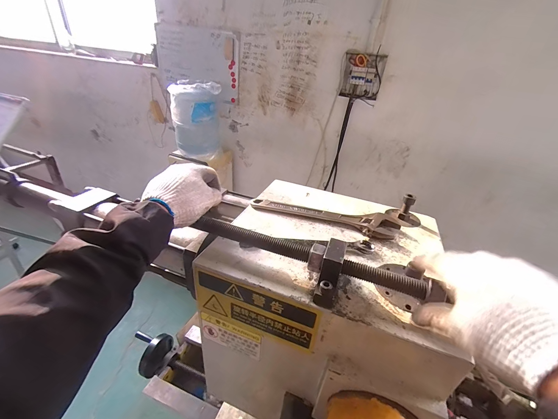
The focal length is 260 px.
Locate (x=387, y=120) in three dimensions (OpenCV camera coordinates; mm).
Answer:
(602, -492, 1435)

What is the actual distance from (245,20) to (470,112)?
4.281ft

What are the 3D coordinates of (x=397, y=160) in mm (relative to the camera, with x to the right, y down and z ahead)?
(684, -284, 1497)

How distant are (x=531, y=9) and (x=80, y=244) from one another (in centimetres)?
173.5

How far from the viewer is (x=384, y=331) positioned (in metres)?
0.318

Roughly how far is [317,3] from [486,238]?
1535 mm

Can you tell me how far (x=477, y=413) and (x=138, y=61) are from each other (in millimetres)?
2769

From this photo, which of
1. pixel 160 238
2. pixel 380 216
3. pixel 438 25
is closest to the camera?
pixel 160 238

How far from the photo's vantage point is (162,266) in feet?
1.483

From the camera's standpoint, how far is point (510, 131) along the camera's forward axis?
126.5cm

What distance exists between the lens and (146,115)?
1.956 m

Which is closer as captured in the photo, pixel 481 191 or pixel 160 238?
pixel 160 238

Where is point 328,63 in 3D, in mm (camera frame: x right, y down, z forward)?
(270, -791, 1413)

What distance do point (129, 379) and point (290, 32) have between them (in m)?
2.090

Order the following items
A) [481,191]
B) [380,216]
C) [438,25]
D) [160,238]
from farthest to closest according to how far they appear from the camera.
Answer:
1. [481,191]
2. [438,25]
3. [380,216]
4. [160,238]

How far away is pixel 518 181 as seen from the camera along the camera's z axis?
1.311 meters

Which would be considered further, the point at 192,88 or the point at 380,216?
the point at 192,88

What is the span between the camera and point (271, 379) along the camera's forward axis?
0.465m

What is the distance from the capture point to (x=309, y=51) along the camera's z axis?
1.438m

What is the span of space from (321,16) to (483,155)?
3.625ft

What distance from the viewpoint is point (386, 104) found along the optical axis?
1398 mm

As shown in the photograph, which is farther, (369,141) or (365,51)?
(369,141)

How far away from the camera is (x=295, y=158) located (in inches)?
67.63
